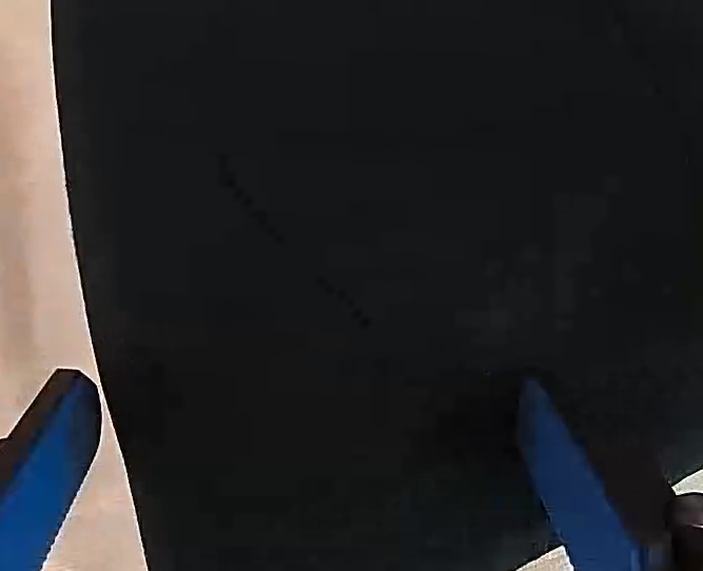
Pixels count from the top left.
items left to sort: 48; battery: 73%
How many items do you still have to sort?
I have 48 items left to sort.

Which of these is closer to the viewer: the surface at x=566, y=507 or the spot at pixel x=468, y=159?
The surface at x=566, y=507.

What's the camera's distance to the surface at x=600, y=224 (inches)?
Approximately 4.6in.

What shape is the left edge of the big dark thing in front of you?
A gentle curve

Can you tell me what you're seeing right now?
My two blue gripper fingers are at the bottom of the view, and a large, nearly black surface with a curved edge fills most of it, with a pale beige surface along the left.

